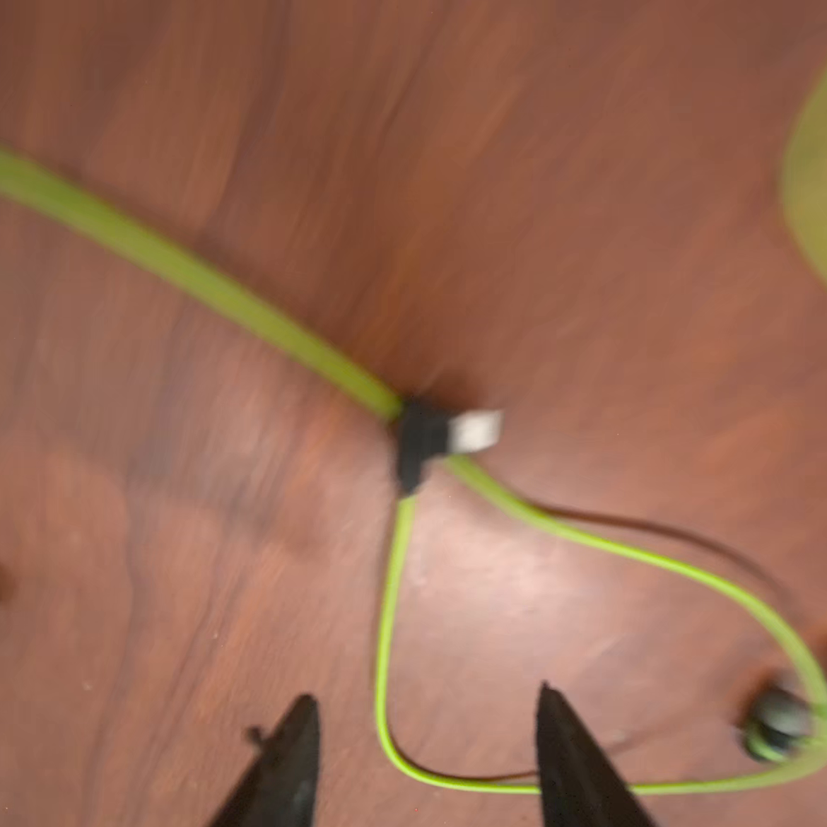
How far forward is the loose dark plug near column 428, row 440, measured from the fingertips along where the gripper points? 2.3 centimetres
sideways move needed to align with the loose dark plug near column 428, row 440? 0.1 centimetres to the left
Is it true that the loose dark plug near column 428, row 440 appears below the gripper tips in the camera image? No
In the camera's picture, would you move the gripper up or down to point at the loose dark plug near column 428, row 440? Up
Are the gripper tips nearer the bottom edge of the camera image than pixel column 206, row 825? No
